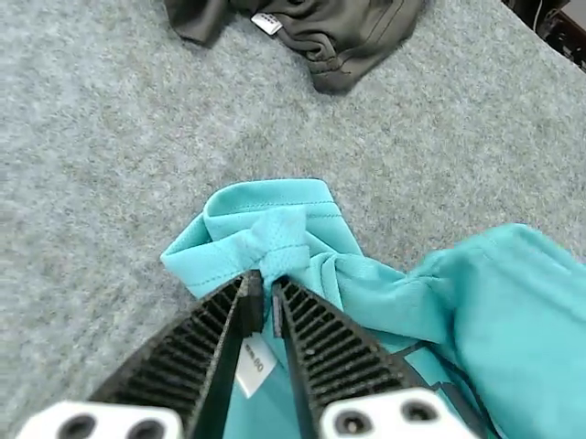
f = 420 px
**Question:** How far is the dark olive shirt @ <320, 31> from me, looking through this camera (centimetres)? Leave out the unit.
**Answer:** 24

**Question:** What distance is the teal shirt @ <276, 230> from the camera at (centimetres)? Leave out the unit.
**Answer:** 14

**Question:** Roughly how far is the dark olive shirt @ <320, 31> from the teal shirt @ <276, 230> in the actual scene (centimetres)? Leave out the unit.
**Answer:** 15

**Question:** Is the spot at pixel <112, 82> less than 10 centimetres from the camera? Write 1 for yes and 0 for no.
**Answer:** 0

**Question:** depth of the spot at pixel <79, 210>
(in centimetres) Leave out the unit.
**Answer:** 19

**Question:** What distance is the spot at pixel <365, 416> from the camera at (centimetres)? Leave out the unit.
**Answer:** 7

